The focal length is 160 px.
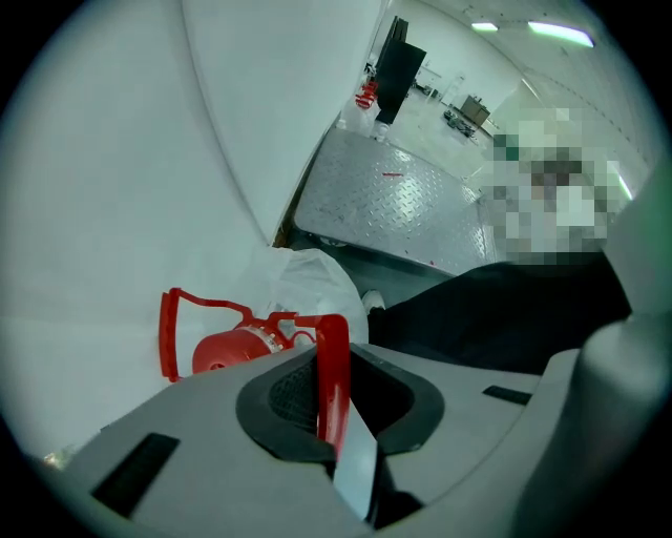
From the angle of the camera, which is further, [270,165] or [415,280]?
[415,280]

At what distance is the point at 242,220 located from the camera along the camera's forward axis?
1.043 feet

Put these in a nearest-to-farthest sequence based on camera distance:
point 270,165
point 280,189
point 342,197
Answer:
point 270,165 < point 280,189 < point 342,197

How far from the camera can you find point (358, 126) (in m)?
0.955

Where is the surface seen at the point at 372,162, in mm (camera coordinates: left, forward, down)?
(-175, 656, -494)

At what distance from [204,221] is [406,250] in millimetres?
612

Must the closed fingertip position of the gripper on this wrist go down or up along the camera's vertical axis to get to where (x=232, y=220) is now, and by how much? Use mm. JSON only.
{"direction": "up", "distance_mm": 150}

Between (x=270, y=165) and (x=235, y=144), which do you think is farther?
(x=270, y=165)

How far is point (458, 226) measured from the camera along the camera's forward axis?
675 mm

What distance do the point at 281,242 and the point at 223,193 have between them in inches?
15.62

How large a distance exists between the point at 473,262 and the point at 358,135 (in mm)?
892

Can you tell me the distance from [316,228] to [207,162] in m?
0.387

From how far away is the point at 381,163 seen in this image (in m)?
0.666

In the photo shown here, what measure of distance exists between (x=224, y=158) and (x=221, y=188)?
0.166 ft

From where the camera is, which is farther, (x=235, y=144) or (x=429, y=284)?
(x=429, y=284)

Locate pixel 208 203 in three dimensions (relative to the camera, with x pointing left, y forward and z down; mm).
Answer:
(199, 202, -102)

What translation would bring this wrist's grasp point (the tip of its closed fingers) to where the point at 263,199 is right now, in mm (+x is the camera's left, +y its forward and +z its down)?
(195, 266, -233)

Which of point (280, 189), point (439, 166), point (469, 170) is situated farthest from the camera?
point (469, 170)

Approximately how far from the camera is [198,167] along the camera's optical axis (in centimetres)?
15.6

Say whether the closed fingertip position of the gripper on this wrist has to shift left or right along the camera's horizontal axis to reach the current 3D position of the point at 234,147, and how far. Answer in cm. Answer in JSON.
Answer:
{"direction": "left", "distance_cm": 17.6}

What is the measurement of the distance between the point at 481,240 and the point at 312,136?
3.299ft

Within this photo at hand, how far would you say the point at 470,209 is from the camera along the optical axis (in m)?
0.741

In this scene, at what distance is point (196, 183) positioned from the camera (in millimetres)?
164

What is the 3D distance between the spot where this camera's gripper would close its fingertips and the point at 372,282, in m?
0.636

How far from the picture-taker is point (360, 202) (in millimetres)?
587

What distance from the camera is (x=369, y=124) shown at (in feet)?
3.129

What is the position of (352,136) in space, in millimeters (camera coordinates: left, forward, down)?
(-91, 692, -691)
